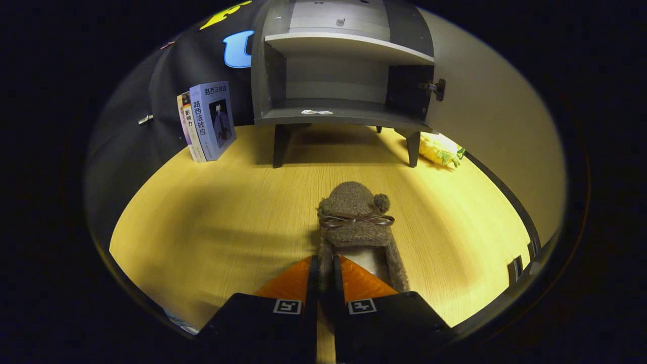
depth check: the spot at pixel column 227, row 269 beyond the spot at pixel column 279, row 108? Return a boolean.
False
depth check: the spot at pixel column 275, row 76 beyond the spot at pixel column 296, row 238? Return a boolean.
True
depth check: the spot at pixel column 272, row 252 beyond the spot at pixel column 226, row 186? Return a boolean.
False
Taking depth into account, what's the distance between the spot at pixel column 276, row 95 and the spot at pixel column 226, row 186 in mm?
262 mm.
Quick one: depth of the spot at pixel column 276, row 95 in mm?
319 mm.
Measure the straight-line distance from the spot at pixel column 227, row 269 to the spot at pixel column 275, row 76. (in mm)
423 mm.
